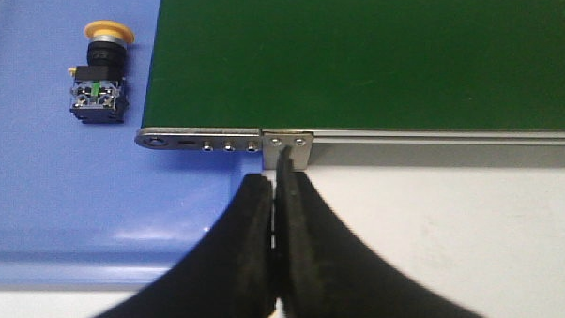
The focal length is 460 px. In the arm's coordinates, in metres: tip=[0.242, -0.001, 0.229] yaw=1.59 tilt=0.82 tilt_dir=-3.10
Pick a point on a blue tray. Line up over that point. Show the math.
Blue tray: pixel (81, 206)
Where the gripper would land: (268, 291)
Gap right in the picture ≈ -0.131 m
Gap up in the picture ≈ 0.052 m
Picture right, in the arm's axes = (cos(yaw), sin(yaw)) = (cos(1.59), sin(1.59)) = (-0.019, 1.000)
Picture up, in the arm's axes = (-sin(yaw), cos(yaw)) = (-1.000, -0.019)
Move = gap right × picture right + gap up × picture up = -0.131 × (-0.019, 1.000) + 0.052 × (-1.000, -0.019) = (-0.050, -0.132) m
Target = tip + move = (0.242, -0.001) + (-0.050, -0.132) = (0.192, -0.133) m
Length of the move = √((-0.050)² + (-0.132)²) = 0.141 m
Already lined up (within 0.02 m)? 0.141 ≥ 0.02, so no
